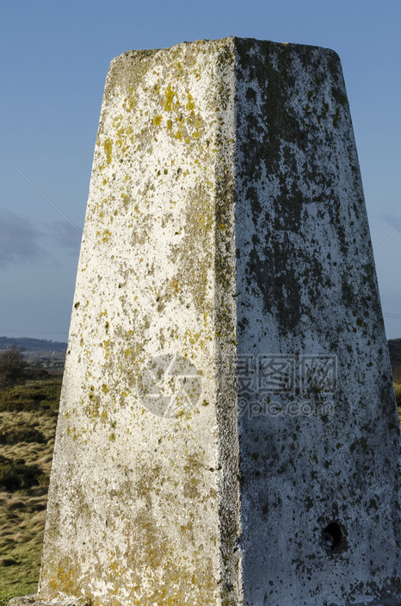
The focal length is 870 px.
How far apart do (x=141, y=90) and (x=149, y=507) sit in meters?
2.51

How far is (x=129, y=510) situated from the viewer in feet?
16.3

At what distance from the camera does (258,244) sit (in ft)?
16.2

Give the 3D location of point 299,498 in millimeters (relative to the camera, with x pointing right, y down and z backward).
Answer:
(553, 1086, -4746)

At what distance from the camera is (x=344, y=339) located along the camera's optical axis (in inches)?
203

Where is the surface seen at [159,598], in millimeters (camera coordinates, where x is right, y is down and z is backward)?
(-230, 1636, -4707)

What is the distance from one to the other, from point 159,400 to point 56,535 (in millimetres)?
1186

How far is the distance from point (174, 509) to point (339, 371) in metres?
1.25

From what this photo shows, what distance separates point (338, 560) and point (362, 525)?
0.27 metres

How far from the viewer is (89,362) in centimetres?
534

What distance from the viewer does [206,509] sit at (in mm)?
4613

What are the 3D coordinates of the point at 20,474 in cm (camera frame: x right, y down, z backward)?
(-447, 425, -2143)

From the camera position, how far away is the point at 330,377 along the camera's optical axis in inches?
198

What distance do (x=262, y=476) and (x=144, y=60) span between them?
2649mm

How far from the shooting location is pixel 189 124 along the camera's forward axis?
203 inches

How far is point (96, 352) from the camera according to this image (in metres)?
5.30

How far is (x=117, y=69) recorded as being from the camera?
18.5 ft

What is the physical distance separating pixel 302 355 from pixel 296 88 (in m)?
1.63
